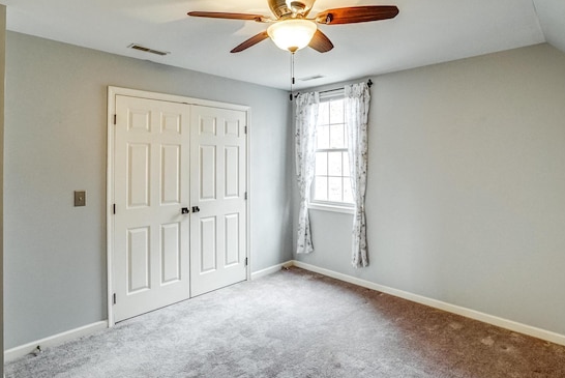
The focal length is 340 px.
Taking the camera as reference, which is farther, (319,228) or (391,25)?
(319,228)

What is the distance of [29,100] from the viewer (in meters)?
2.61

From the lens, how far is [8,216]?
254 centimetres

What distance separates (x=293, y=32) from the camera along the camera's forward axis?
1.77 metres

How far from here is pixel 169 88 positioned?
11.3 feet

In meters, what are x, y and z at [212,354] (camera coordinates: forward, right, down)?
(2.58, -0.54, 1.28)

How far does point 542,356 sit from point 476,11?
101 inches

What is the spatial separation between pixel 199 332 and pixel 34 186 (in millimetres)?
1781

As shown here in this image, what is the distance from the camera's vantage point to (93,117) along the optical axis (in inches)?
116

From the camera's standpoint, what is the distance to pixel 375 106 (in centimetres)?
387

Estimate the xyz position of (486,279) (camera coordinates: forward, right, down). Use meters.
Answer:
(3.13, 1.90, 0.84)

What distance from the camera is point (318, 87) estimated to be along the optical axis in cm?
443

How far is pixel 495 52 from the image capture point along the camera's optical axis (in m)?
3.01

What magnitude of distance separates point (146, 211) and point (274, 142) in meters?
1.95

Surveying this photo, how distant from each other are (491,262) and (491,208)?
498 mm

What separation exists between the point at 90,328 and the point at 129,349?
54cm

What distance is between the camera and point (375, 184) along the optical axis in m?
3.90

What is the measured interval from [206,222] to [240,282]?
932mm

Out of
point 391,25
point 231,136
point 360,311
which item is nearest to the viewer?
point 391,25

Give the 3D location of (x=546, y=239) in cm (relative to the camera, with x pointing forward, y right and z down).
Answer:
(280, 220, 42)

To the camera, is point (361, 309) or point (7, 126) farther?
point (361, 309)

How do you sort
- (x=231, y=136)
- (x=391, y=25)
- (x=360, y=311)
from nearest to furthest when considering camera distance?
(x=391, y=25) < (x=360, y=311) < (x=231, y=136)

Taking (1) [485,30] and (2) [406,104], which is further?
(2) [406,104]
